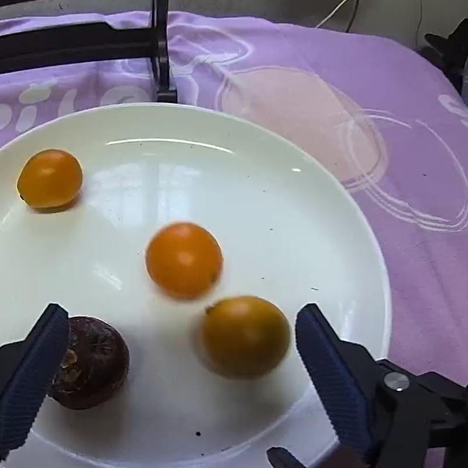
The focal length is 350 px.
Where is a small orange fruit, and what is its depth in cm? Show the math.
Pixel: (181, 256)
Edges: (157, 232), (211, 286)
Size in pixels = √((211 − 157)² + (286 − 232)²) = 76 px
Real size ≈ 3.9 cm
Distance = focal length × real size ÷ size in pixels = 350 × 3.9 ÷ 76 = 18.0 cm
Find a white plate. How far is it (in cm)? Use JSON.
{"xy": [175, 449], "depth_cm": 13.6}
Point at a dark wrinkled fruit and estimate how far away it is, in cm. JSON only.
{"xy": [95, 363], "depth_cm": 13.9}
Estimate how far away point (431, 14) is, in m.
0.842
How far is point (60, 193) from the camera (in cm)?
20.5
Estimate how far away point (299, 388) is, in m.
0.158
